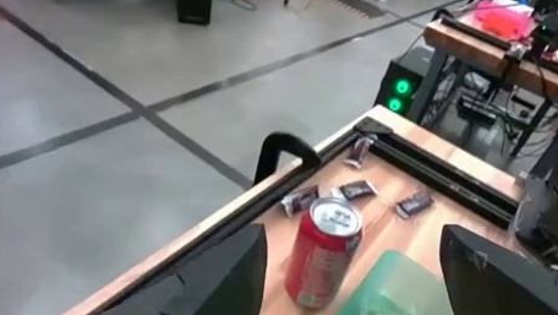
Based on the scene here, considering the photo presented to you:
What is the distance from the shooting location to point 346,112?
265.7cm

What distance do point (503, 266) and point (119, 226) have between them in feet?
5.36

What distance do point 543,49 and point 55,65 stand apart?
246.7 cm

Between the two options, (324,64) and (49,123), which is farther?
(324,64)

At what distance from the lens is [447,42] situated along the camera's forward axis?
5.029 feet

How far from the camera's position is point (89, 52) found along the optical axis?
8.502ft

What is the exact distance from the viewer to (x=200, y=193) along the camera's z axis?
1790 millimetres

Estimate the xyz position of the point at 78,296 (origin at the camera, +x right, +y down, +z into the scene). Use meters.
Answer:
(-0.630, 0.440, 1.301)

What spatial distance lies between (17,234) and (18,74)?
1.15 metres

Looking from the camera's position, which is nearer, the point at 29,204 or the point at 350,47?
the point at 29,204

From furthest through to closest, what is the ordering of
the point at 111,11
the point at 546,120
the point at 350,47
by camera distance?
the point at 350,47, the point at 111,11, the point at 546,120

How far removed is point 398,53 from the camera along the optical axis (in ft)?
12.38

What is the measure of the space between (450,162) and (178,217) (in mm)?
1197

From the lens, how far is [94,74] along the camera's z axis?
2.41 m

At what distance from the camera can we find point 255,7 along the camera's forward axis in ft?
12.80

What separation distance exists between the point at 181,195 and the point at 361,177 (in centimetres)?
123.5

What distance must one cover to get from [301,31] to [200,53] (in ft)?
3.78

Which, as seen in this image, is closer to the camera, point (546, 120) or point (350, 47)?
point (546, 120)

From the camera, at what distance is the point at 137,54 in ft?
8.86

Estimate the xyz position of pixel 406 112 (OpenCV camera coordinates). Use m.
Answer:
(0.715, -0.253, 2.163)

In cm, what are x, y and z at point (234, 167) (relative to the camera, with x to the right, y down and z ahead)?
(-21.3, 5.0, 198.0)

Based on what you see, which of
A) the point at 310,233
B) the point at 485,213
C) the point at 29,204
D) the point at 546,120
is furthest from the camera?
the point at 546,120

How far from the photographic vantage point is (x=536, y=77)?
1368 mm
